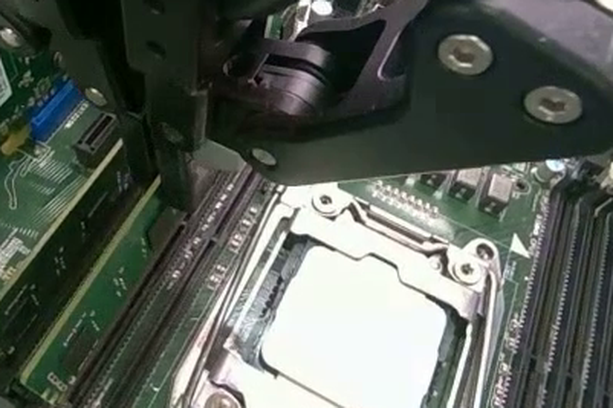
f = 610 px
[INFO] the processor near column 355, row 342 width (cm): 4.4
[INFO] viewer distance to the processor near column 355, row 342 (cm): 16.2
